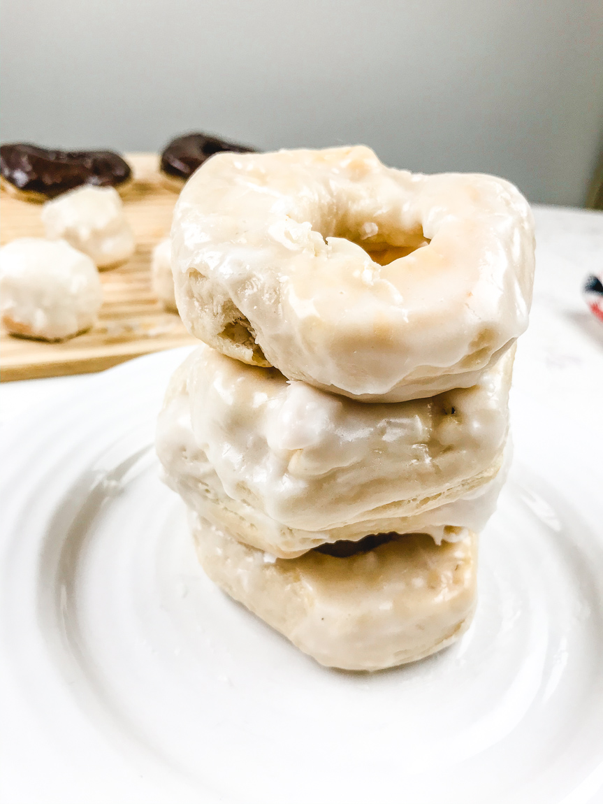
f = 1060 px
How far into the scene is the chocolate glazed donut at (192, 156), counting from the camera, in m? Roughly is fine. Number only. 0.60
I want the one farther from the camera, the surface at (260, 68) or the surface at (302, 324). surface at (260, 68)
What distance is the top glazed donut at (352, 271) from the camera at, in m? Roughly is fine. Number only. 0.24
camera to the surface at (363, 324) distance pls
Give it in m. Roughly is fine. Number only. 0.23
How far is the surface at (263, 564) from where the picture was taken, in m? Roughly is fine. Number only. 0.29
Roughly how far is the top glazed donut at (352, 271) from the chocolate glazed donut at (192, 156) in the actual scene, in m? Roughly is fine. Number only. 0.38
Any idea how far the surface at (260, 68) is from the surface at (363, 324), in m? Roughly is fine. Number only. 0.48
